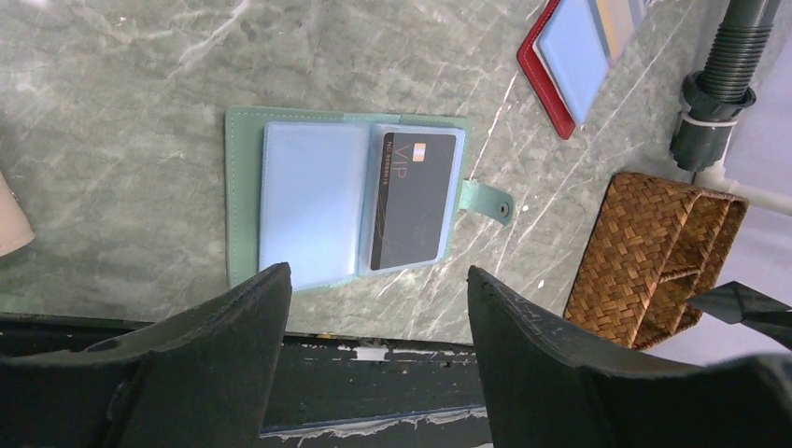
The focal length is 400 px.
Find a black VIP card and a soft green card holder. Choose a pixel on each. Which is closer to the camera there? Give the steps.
Black VIP card: pixel (417, 167), depth ≈ 24.4 cm
Soft green card holder: pixel (482, 200), depth ≈ 29.3 cm
Comparison: 24.4 < 29.3
Answer: black VIP card
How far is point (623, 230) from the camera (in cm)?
42.3
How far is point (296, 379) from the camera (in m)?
0.26
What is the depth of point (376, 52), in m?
0.22
